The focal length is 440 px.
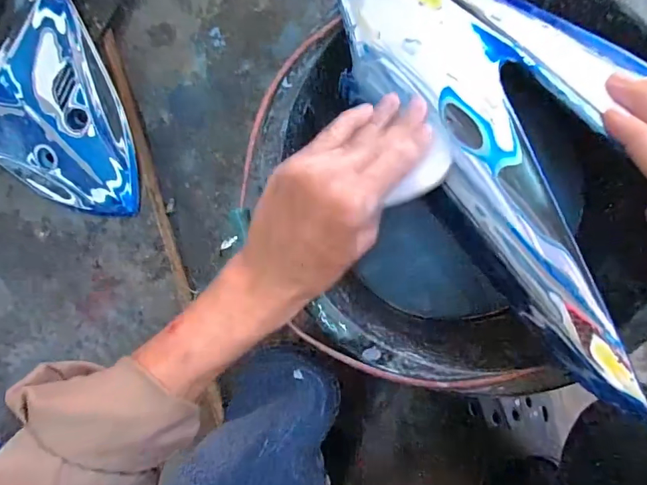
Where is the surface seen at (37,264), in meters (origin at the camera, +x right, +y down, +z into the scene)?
(-0.416, 0.033, 0.627)

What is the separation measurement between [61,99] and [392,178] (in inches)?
20.72

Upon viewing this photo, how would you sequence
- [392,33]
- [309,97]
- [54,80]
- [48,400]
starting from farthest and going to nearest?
[54,80] → [309,97] → [392,33] → [48,400]

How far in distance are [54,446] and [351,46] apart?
1.119ft

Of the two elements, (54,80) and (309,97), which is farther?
(54,80)

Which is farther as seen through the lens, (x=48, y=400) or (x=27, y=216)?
(x=27, y=216)

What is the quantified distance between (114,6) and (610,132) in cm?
64.2

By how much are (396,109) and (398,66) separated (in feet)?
0.107

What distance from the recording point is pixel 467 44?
29.5 cm

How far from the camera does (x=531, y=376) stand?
0.312m

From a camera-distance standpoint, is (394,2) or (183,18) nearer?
(394,2)

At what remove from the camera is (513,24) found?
31.1cm

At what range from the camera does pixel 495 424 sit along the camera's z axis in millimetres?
477

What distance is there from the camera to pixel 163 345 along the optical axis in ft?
0.951

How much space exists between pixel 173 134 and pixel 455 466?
1.992 ft

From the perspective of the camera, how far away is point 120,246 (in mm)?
618

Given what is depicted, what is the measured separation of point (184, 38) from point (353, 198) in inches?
20.25

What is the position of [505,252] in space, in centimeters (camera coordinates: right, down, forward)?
(11.8, 0.7, 28.6)

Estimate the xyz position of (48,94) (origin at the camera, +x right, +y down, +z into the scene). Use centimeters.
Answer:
(-36.7, -19.7, 58.5)

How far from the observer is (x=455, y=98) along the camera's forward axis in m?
0.296

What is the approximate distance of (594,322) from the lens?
267 mm

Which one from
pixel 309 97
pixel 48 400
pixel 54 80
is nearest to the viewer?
pixel 48 400

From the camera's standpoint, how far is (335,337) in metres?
0.333
